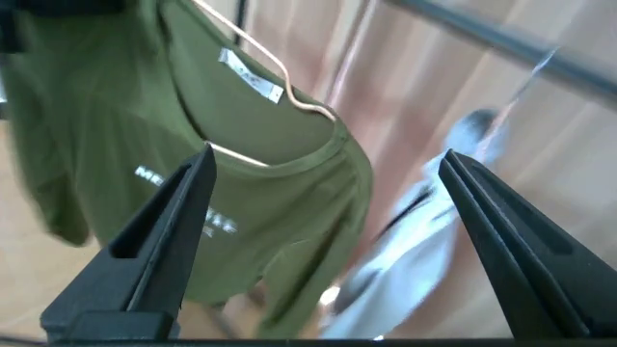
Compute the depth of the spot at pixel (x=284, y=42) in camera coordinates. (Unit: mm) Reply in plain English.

Looking through the camera, the spot at pixel (x=284, y=42) is about 818 millimeters away.

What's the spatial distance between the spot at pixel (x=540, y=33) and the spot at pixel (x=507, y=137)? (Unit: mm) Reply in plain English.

Going straight from the spot at pixel (x=540, y=33) to the spot at pixel (x=507, y=137) covers 187 millimeters.

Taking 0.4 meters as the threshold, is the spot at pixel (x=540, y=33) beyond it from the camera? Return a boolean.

true

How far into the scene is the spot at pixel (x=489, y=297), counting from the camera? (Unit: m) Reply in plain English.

In camera coordinates, the spot at pixel (x=489, y=297) has a depth of 0.781 meters.

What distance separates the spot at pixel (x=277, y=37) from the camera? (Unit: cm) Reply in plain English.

The depth of the spot at pixel (x=277, y=37) is 83.7 centimeters.

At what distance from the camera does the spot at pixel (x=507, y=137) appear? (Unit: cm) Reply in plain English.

The camera is separated from the spot at pixel (x=507, y=137) by 60.4 centimeters.

